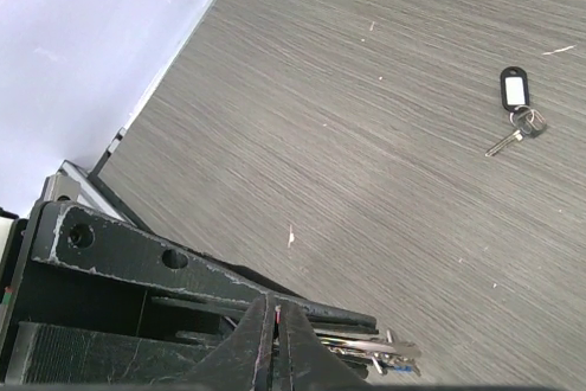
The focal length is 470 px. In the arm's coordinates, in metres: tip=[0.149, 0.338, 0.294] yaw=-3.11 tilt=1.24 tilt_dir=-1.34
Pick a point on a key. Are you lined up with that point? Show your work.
Key: at (528, 121)
Spot straight below the gripper: (444, 369)
Offset right in the picture ≈ 0.090 m
Offset up in the picture ≈ 0.202 m
Picture right, in the arm's axes = (cos(yaw), sin(yaw)) = (cos(-3.11), sin(-3.11)) = (-1.000, -0.032)
Picture up, in the arm's axes = (-sin(yaw), cos(yaw)) = (0.032, -1.000)
Move = offset right × picture right + offset up × picture up = 0.090 × (-1.000, -0.032) + 0.202 × (0.032, -1.000) = (-0.084, -0.205) m
Target = tip + move = (0.149, 0.338) + (-0.084, -0.205) = (0.065, 0.133) m
Distance to move = √((-0.084)² + (-0.205)²) = 0.222 m
Lined up (within 0.02 m)? 0.222 ≥ 0.02, so no
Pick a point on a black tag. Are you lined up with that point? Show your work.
Black tag: at (515, 94)
Spot straight below the gripper: (444, 369)
Offset right in the picture ≈ 0.084 m
Offset up in the picture ≈ 0.227 m
Picture right, in the arm's axes = (cos(yaw), sin(yaw)) = (cos(-3.11), sin(-3.11)) = (-1.000, -0.032)
Picture up, in the arm's axes = (-sin(yaw), cos(yaw)) = (0.032, -1.000)
Move = offset right × picture right + offset up × picture up = 0.084 × (-1.000, -0.032) + 0.227 × (0.032, -1.000) = (-0.077, -0.230) m
Target = tip + move = (0.149, 0.338) + (-0.077, -0.230) = (0.072, 0.108) m
Distance to move = √((-0.077)² + (-0.230)²) = 0.243 m
Lined up (within 0.02 m)? 0.243 ≥ 0.02, so no
